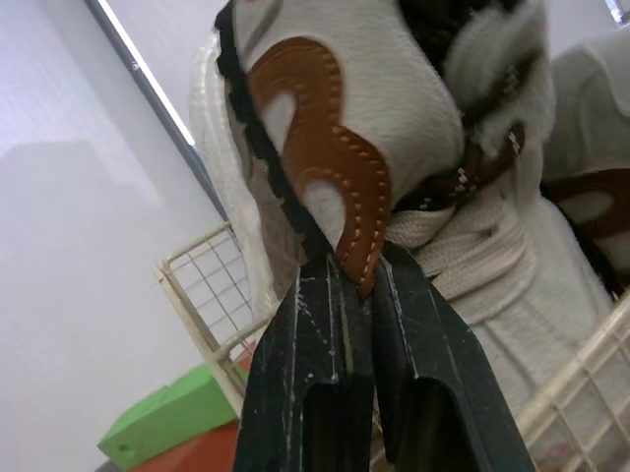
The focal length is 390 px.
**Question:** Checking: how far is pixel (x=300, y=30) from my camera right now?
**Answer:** 8.5 cm

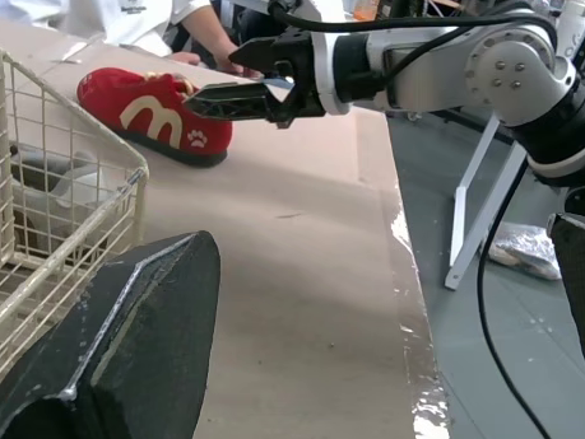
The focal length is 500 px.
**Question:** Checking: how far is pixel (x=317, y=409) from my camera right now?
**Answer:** 26.1 cm

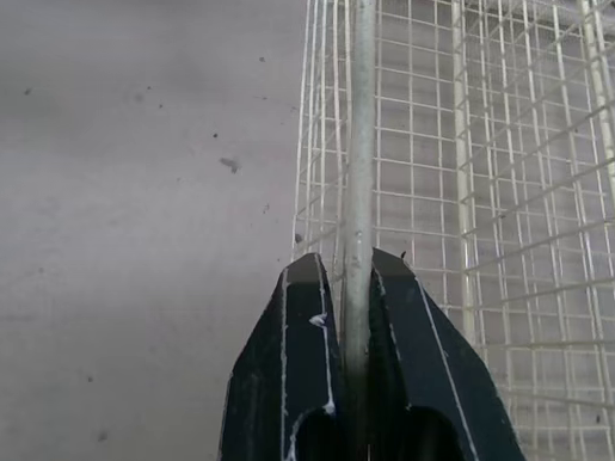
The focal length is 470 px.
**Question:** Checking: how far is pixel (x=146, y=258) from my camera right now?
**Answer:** 16.1 cm

